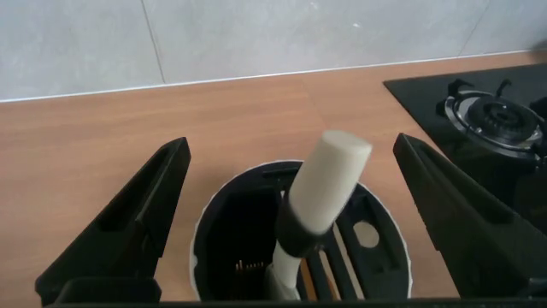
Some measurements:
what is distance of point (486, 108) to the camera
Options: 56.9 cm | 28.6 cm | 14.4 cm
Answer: 56.9 cm
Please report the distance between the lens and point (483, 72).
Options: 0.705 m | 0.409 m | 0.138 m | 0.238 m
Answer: 0.705 m
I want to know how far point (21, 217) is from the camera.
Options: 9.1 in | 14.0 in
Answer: 14.0 in
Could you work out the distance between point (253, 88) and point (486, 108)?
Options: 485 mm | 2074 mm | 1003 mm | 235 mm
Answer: 485 mm
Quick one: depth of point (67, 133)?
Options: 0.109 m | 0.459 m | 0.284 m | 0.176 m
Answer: 0.459 m
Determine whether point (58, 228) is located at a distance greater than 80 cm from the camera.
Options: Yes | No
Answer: No
